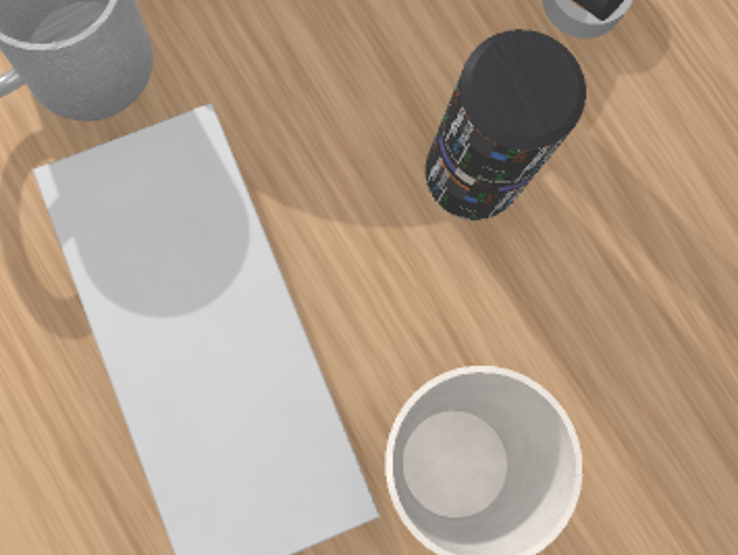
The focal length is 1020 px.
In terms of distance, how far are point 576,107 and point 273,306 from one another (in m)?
0.180

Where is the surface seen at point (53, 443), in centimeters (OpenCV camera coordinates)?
(-16.1, 8.5, 51.4)

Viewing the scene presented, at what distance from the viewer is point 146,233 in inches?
20.06

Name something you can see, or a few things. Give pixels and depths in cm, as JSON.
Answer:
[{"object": "box", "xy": [204, 350], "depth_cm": 50.1}, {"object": "cup", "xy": [483, 466], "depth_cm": 52.2}]

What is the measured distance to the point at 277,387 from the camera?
50.0 cm

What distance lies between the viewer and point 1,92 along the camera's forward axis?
1.699 ft

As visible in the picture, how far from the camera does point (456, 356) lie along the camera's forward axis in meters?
0.535

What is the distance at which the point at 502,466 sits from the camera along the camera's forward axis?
0.523 meters

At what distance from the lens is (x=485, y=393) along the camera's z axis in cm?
48.2

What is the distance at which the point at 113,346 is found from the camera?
0.499 metres

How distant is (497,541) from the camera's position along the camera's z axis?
0.459 m

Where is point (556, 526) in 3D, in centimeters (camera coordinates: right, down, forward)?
(7.9, 10.6, 43.5)
